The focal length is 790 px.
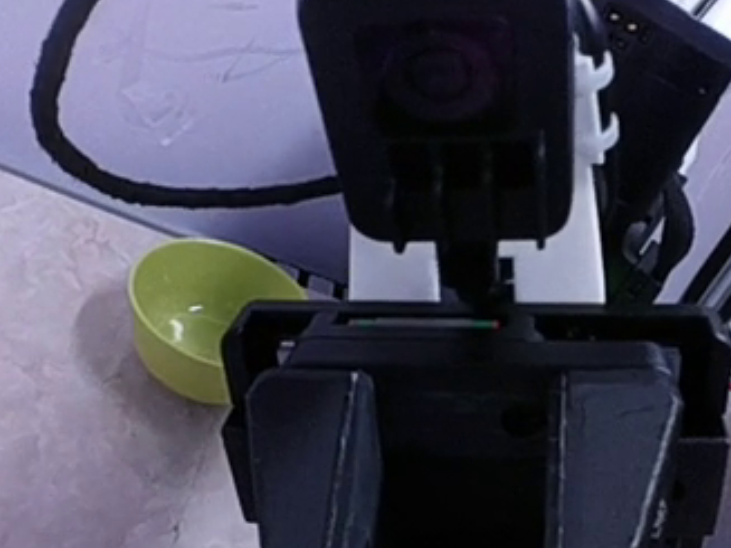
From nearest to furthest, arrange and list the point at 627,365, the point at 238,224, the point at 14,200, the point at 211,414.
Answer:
the point at 627,365 < the point at 211,414 < the point at 14,200 < the point at 238,224

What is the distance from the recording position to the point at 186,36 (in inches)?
22.53

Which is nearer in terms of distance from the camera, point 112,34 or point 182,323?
point 182,323

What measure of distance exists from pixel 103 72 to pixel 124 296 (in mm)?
200

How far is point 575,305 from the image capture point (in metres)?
0.150

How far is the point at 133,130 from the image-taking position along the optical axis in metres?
0.614

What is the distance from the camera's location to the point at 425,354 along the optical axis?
0.137 metres

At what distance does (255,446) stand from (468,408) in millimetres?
37

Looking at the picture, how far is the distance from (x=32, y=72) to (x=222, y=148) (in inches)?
6.75

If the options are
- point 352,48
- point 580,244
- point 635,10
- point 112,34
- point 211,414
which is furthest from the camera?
point 112,34

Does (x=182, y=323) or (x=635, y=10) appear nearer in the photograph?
(x=635, y=10)

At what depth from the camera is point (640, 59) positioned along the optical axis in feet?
0.619

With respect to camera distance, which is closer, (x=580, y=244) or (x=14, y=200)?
(x=580, y=244)

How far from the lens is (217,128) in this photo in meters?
0.611

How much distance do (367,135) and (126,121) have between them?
0.547 meters

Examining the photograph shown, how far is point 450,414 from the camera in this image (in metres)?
0.136

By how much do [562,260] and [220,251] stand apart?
36.2cm

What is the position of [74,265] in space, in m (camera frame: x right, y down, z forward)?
(-0.191, -0.006, 0.497)

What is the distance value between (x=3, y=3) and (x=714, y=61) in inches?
21.93

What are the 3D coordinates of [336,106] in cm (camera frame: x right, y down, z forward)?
(-0.4, -2.3, 10.7)

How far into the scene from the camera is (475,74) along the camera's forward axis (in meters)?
0.099

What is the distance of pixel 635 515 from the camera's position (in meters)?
0.105

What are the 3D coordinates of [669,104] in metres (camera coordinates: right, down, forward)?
(0.079, -0.045, 0.193)
